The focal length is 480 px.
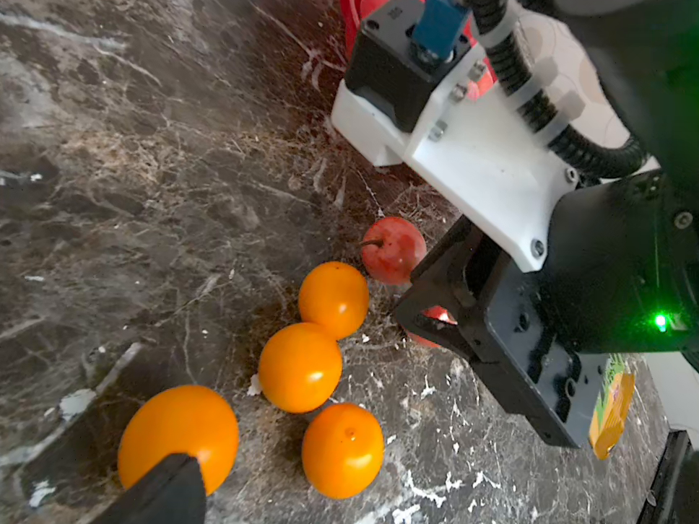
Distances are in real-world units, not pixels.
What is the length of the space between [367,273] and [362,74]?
0.14 metres

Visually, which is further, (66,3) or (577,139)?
(66,3)

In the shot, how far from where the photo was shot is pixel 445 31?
0.14 m

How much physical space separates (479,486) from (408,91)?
239 mm

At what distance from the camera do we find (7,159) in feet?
0.58

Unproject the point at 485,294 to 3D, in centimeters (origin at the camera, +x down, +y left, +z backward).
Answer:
(0.9, -4.5, -15.3)

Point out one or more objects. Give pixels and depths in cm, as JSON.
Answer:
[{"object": "orange fruit", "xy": [176, 437], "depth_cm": 16.0}]

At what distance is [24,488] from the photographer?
0.16 meters

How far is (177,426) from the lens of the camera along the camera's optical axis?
6.38 inches

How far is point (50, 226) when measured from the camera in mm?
180

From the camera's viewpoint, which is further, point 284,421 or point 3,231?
point 284,421

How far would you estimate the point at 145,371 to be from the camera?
0.19m

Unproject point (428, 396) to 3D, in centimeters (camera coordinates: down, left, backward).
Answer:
(7.2, -4.8, -28.8)

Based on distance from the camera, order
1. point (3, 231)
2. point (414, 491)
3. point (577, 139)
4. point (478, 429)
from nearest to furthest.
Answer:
1. point (577, 139)
2. point (3, 231)
3. point (414, 491)
4. point (478, 429)

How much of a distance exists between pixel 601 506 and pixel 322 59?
1.322 feet

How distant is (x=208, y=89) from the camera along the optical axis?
24.0 cm

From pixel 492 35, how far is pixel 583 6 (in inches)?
1.75

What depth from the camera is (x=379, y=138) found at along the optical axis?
164 millimetres
